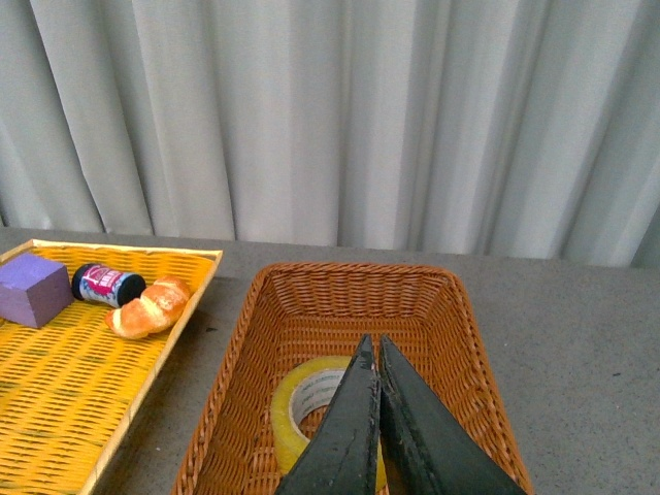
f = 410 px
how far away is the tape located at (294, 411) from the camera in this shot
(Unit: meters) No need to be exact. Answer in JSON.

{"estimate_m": 0.34}

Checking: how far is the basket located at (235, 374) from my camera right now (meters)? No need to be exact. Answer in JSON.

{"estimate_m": 0.37}

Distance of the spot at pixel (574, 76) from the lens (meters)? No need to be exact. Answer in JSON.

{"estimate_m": 0.52}

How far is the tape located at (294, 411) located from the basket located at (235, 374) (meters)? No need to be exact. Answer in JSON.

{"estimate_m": 0.07}

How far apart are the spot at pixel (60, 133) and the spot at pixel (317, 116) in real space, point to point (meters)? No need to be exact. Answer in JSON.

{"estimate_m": 0.39}

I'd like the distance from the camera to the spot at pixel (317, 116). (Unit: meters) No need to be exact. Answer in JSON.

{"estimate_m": 0.57}

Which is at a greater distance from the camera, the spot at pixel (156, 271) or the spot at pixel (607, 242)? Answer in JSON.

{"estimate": "spot at pixel (607, 242)"}

